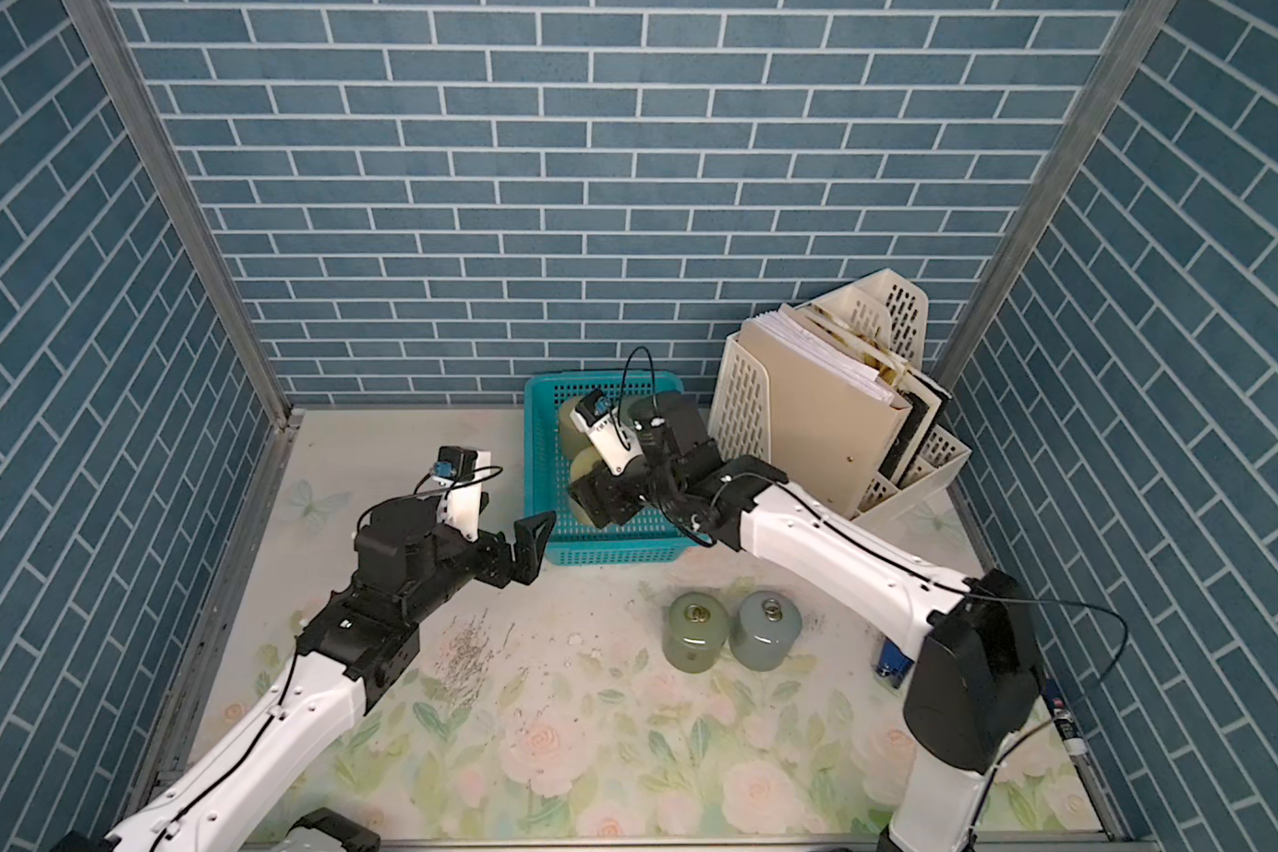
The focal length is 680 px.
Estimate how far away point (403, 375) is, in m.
1.226
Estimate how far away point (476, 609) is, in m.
0.973
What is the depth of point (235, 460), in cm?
113.0
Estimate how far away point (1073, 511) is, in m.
0.911
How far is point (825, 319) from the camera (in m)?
0.981
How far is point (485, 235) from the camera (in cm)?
101.3
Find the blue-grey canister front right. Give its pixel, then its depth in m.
(767, 621), 0.875 m
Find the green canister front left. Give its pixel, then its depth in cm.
(694, 626), 87.3 cm
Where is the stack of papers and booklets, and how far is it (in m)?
(829, 345), 0.886 m
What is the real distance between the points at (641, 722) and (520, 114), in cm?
80.0
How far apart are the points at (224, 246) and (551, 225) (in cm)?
49.3
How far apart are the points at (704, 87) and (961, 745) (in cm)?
77.8
